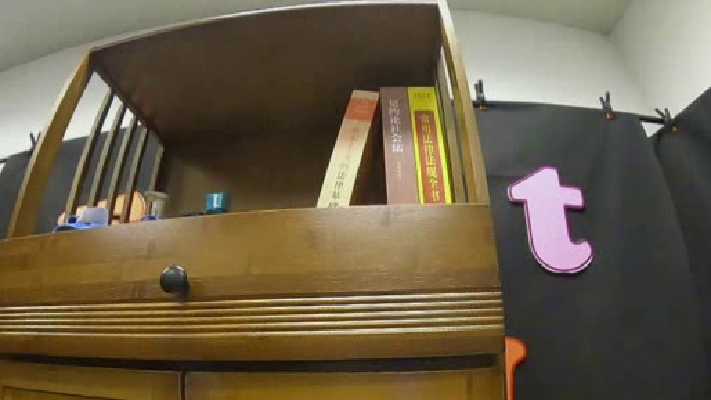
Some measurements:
Tell me how far into the scene point column 123, row 313 sits, measured from the camera. [millimeters] A rough figure will do. Say it as you would aloud.
Three hundred sixty-three millimetres.
How far apart, point to point, are point column 614, row 125 and point column 50, row 25 in millimeters? A rough figure will do. Say it as you would aloud.
Two thousand eight hundred four millimetres.
Point column 246, row 85 — depth in millimeters? A rough figure will do. Say it as you would aloud.
Eight hundred twenty millimetres.
Point column 614, row 125 and point column 50, row 25: which is further from the camera?
Point column 50, row 25.
